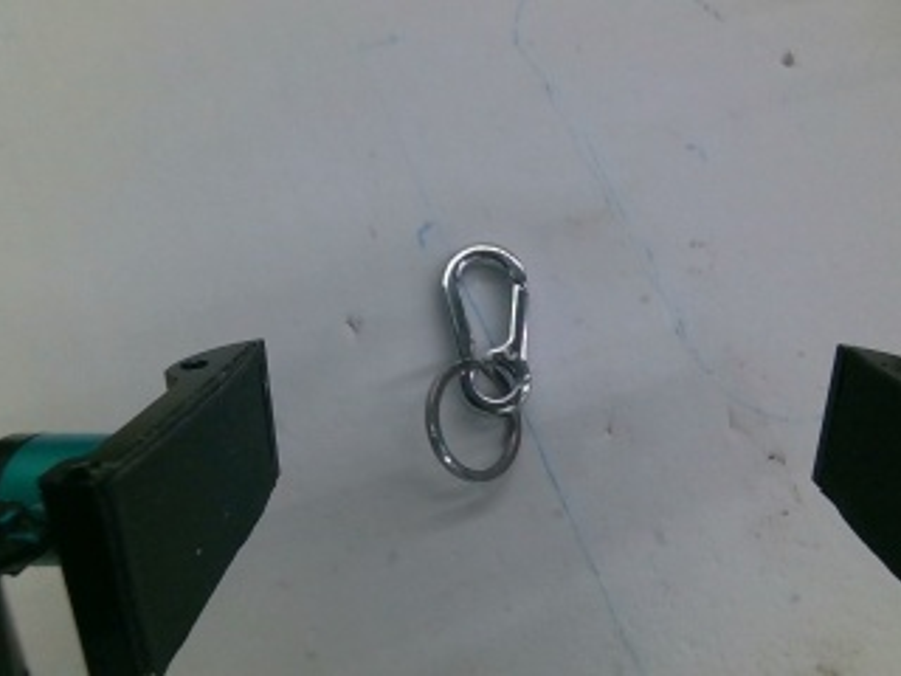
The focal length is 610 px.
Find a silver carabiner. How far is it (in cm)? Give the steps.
Position in the image: (508, 367)
Opposite edges: (479, 245), (503, 415)
Apparent span = √((503 − 479)² + (415 − 245)²) = 172 px
Physical span ≈ 5.0 cm
Distance = focal length × physical span ÷ apparent span = 610 × 5.0 ÷ 172 = 17.7 cm
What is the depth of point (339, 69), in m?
0.196
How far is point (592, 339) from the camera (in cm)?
17.6
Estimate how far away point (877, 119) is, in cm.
21.8
